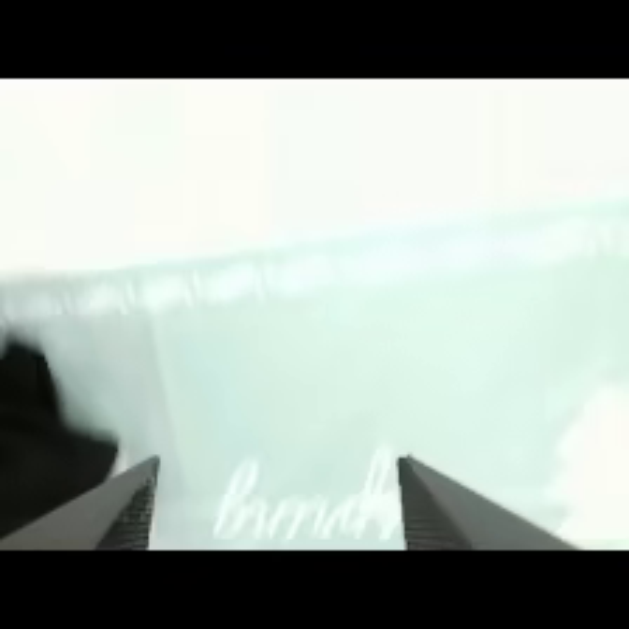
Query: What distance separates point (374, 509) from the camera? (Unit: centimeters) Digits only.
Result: 32.5
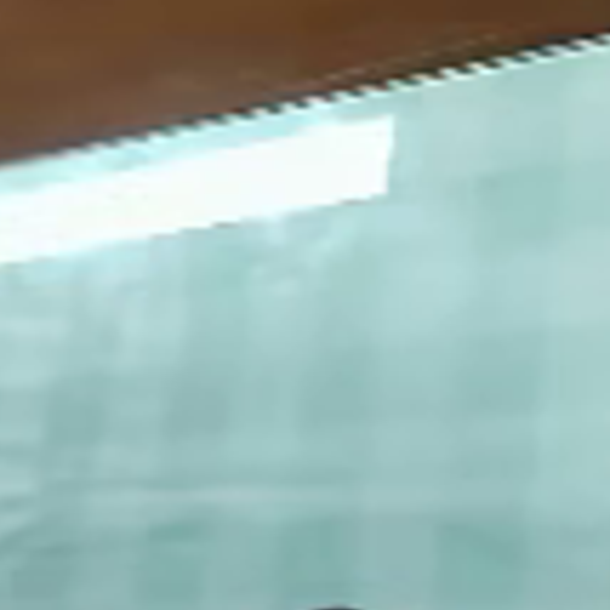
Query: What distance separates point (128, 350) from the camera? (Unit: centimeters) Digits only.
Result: 68.0
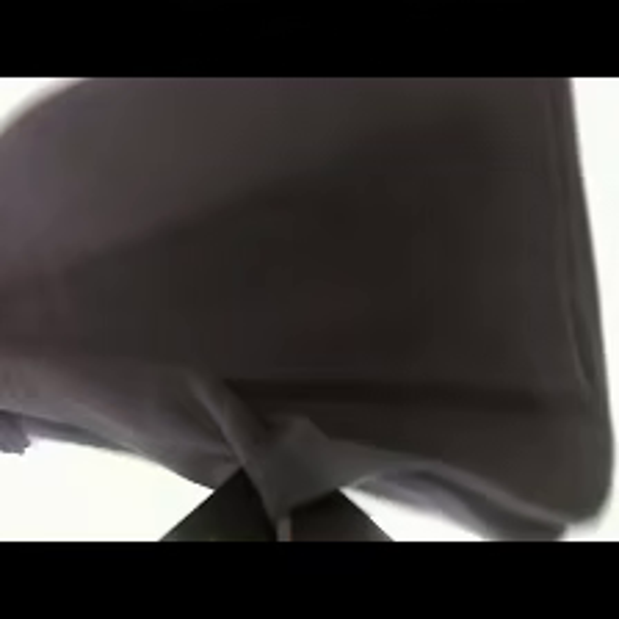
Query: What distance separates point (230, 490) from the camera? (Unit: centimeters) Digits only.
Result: 15.8
